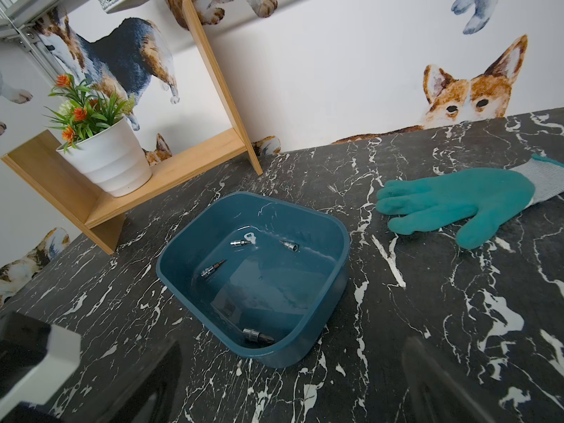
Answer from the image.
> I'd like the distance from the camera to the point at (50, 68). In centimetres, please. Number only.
68.7
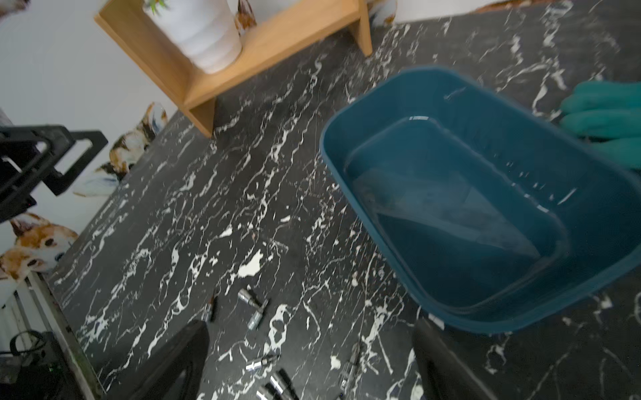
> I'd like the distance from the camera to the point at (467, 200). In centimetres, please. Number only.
23.6
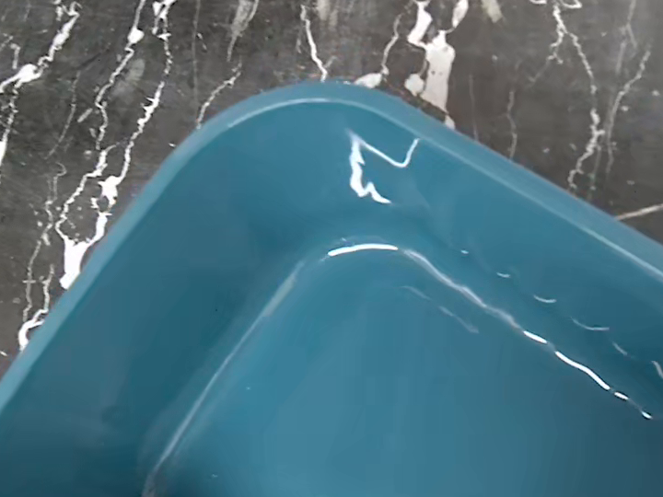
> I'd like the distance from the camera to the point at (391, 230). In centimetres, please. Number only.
21.3
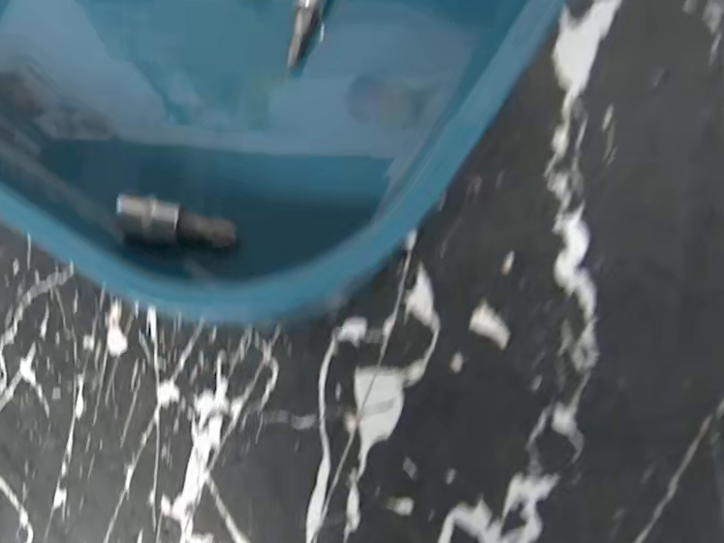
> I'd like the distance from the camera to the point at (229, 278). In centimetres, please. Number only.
19.3
